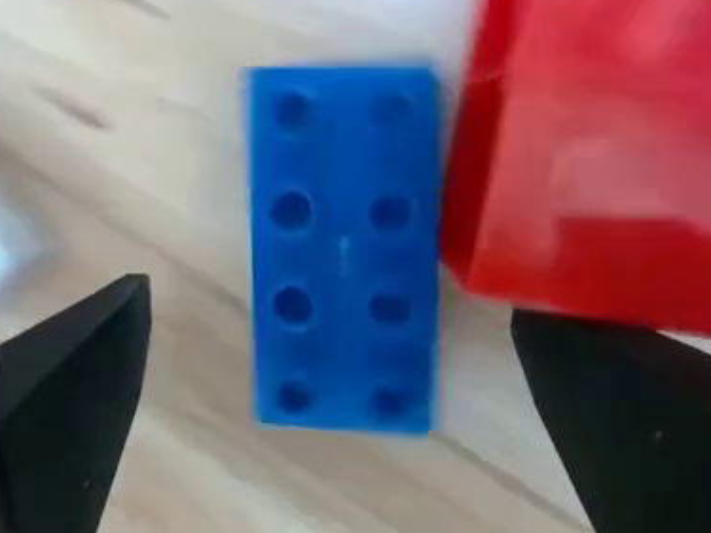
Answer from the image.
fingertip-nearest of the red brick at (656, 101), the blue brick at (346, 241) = blue brick
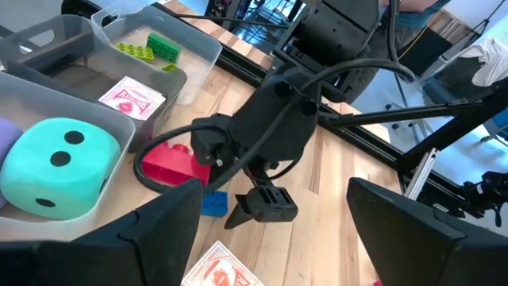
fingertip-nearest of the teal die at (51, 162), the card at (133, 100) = teal die
